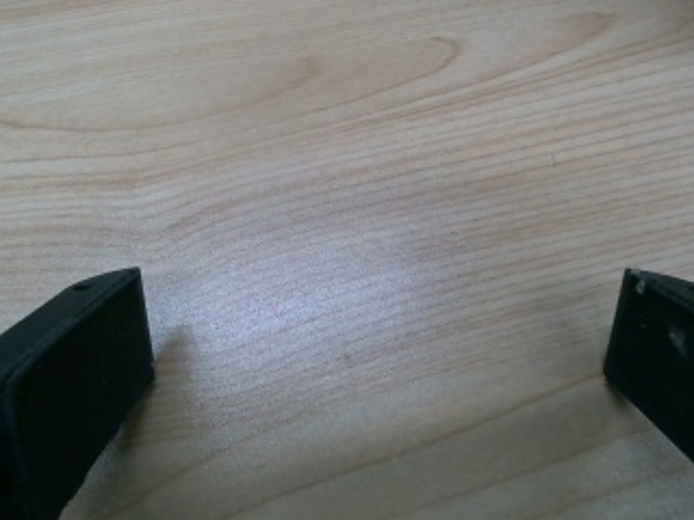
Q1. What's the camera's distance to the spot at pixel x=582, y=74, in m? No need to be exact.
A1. About 0.14 m.

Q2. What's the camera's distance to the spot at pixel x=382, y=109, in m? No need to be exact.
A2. About 0.13 m.

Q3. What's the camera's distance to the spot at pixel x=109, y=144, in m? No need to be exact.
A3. About 0.12 m.

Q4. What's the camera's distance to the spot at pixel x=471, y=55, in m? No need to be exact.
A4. About 0.14 m.

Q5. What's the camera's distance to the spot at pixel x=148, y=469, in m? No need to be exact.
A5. About 0.09 m.

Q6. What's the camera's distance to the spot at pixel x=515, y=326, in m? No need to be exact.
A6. About 0.10 m.

